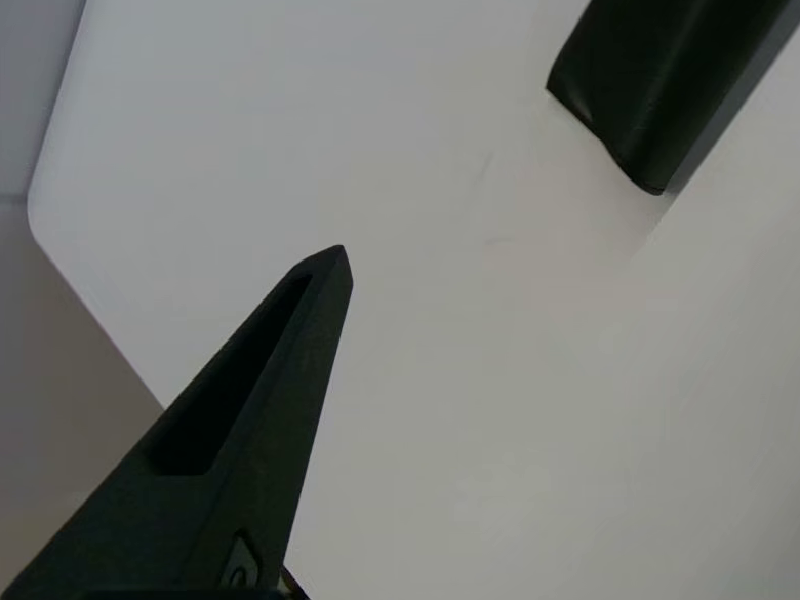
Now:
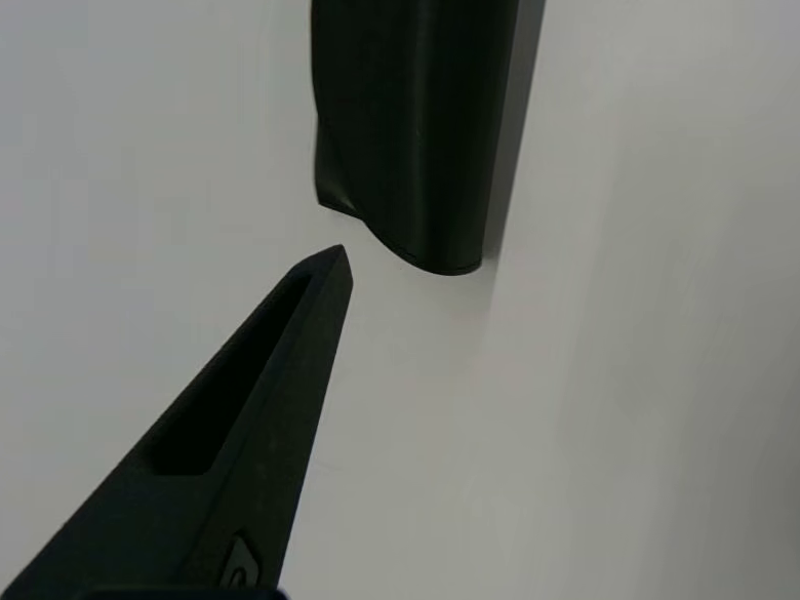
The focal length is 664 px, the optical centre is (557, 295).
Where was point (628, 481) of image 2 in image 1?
[708, 428]
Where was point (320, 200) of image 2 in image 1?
[547, 85]
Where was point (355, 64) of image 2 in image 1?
out of view
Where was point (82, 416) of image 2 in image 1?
[264, 189]
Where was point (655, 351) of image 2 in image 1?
[787, 325]
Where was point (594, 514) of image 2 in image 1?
[664, 444]
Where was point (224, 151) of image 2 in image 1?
[486, 11]
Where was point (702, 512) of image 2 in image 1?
[762, 481]
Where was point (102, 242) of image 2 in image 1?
[347, 50]
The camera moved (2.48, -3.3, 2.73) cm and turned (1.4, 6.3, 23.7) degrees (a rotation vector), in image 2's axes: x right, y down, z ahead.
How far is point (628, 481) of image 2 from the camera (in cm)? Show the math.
Match in image 1: (708, 428)
Lens distortion: small
Corrected for the turn = (708, 428) rotated by (-1.4, -6.3, -23.7) degrees = (678, 385)
Parallax in y = 385 - 481 = -96 px
Pixels from centre = 385 - 295 = 90 px
Depth = (focal length * move down - pixels from centre * move ahead) / parallax = (664 * (-3.3) - 90 * 2.73) / (-96) = (-2191.2 - 245.7) / (-96) = -2436.9 / (-96) = 25.4 cm
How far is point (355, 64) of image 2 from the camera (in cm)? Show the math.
Match in image 1: out of view, so can't triangulate
Depth by eye ≈ 21.1 cm
